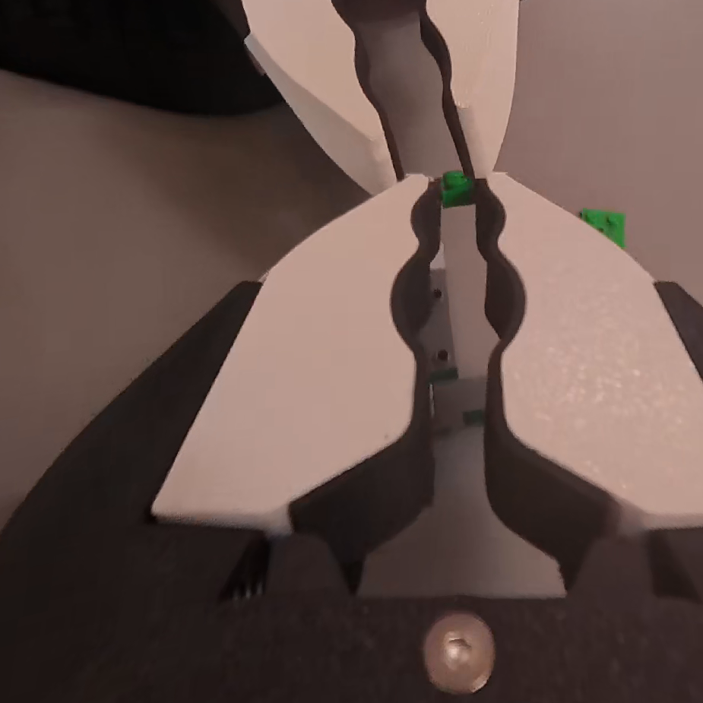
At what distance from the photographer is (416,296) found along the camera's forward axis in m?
0.10

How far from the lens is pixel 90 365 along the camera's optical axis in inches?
9.03

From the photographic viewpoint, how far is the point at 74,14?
267mm

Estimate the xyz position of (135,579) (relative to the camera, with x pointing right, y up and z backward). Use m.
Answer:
(-0.019, -0.020, -0.068)

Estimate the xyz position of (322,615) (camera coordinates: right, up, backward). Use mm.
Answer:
(-1, -21, -59)

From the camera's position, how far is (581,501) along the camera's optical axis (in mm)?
67

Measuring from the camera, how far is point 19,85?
283mm

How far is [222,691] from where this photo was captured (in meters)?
0.06

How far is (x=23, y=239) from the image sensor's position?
252 millimetres

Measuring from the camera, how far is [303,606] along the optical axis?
60 millimetres

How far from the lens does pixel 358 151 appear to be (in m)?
0.14
